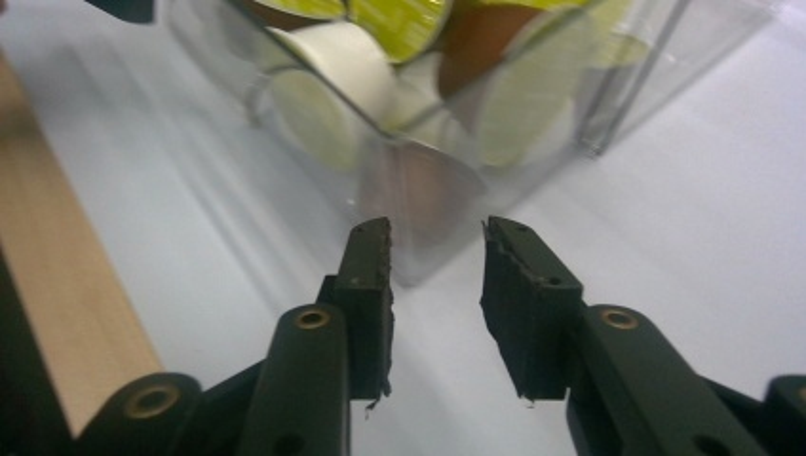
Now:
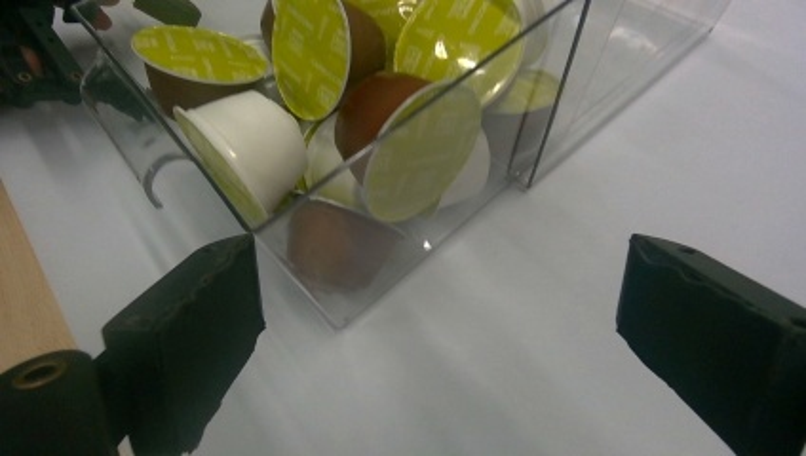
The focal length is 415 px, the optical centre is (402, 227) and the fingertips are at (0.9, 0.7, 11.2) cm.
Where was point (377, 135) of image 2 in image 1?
[506, 58]
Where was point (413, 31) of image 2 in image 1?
out of view
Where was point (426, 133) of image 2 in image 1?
[547, 64]
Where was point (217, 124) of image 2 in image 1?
[315, 47]
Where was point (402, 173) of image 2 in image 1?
[516, 106]
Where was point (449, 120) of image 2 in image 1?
[568, 53]
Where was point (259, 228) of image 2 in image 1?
[393, 135]
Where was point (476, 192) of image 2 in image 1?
[550, 153]
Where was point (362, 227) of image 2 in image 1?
[452, 173]
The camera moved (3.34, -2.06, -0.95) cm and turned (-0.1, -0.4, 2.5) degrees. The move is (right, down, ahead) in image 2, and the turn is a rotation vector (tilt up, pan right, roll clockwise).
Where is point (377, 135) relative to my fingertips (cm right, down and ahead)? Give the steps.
Same point in image 1: (506, 58)
Lens distortion: small
Corrected for the turn = (506, 58) rotated by (0.1, 0.4, -2.5) degrees = (502, 52)
Disparity in x = 502 - 377 = 125 px
Pixels from centre = 502 - 402 = 100 px
Depth = (focal length * move right - pixels from centre * move ahead) / disparity = (415 * 3.34 - 100 * (-0.95)) / 125 = (1386.1 - (-95)) / 125 = 1481.1 / 125 = 11.8 cm
Right of the camera = (x - centre x) * depth / focal length = (377 - 402) * 11.8 / 415 = -0.7 cm
Down from the camera = (y - centre y) * depth / focal length = (135 - 227) * 11.8 / 415 = -2.6 cm
Offset = (right, down, depth) - fingertips = (-0.7, -2.6, 11.8) - (0.9, 0.7, 11.2) = (-1.6, -3.3, 0.6) cm
Is that point where the fingertips would close? no
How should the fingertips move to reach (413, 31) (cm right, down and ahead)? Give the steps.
Same point in image 1: out of view, so can't triangulate
Depth ≈ 16.8 cm
Right of the camera = (x - centre x) * depth / focal length = (413 - 402) * 16.8 / 415 = 0.4 cm
Down from the camera = (y - centre y) * depth / focal length = (31 - 227) * 16.8 / 415 = -7.9 cm
Offset = (right, down, depth) - fingertips = (0.4, -7.9, 16.8) - (0.9, 0.7, 11.2) = (-0.5, -8.6, 5.6) cm
Is that point where the fingertips would close? no
